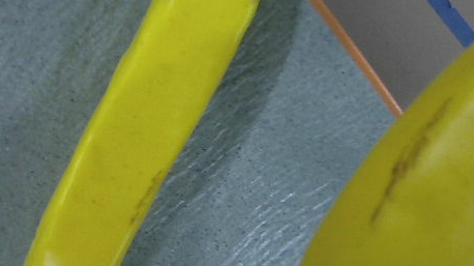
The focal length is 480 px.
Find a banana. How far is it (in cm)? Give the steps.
Pixel: (169, 74)
Edge pixels: (91, 118), (173, 161)
Size in pixels = √((173 - 91)² + (161 - 118)²) = 93 px
Physical size ≈ 3.4 cm
Distance = focal length × physical size / size in pixels = 480 × 3.4 / 93 = 17.5 cm
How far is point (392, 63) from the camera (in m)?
0.271
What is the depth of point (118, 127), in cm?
18.0
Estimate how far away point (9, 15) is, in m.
0.179
